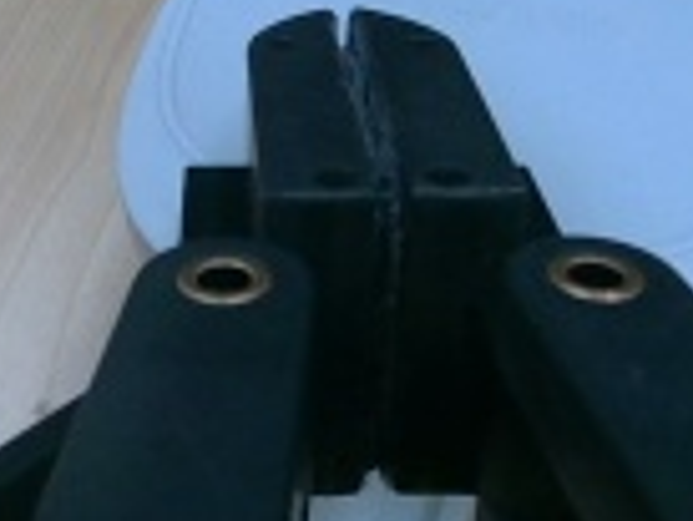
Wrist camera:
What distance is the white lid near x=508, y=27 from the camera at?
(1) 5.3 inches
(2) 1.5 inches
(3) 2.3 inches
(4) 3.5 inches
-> 1
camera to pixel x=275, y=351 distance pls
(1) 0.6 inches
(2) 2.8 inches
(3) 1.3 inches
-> 2
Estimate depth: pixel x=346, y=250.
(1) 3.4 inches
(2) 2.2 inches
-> 1
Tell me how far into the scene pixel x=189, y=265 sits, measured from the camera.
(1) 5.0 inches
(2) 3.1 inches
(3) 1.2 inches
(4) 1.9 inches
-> 2
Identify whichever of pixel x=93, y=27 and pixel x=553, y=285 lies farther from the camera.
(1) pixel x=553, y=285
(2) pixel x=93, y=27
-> 2
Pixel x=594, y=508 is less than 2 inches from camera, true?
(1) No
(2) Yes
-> 1
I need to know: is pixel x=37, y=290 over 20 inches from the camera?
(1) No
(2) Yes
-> 1
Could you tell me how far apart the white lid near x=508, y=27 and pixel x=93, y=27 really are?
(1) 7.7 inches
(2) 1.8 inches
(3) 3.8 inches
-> 1
